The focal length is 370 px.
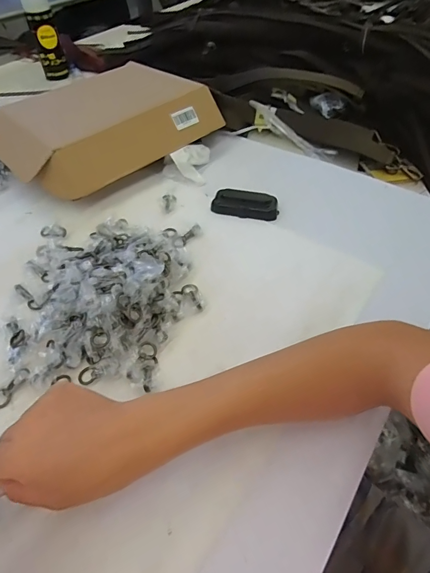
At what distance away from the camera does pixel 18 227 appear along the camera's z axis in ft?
2.01

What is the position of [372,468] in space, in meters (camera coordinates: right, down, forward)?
(0.350, 0.404, 0.820)

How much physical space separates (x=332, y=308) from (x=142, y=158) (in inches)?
17.13

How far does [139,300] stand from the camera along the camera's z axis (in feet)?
1.46

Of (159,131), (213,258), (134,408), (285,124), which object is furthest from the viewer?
(285,124)

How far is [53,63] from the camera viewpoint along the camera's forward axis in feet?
3.21

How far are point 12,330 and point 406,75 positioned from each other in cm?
78.4

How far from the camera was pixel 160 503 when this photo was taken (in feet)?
1.15

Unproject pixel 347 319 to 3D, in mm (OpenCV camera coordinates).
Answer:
(167, 42, 466)

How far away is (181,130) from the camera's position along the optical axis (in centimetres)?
68.6

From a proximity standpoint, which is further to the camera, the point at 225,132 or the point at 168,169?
the point at 225,132

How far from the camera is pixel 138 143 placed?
2.186ft

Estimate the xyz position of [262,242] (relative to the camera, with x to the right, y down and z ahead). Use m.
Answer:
(0.075, -0.069, 0.582)

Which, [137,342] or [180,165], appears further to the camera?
[180,165]

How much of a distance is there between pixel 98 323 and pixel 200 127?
452 mm

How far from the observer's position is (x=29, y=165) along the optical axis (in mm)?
608

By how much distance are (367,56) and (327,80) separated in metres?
0.08

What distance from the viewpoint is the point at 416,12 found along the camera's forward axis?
46.67 inches

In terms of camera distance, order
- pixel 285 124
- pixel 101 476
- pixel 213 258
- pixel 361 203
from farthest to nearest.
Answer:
pixel 285 124, pixel 361 203, pixel 213 258, pixel 101 476

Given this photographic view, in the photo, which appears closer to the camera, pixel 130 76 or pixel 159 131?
pixel 159 131

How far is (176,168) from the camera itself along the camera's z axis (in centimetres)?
68.0

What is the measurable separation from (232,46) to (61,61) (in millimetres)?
471

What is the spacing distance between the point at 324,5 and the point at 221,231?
1.11m
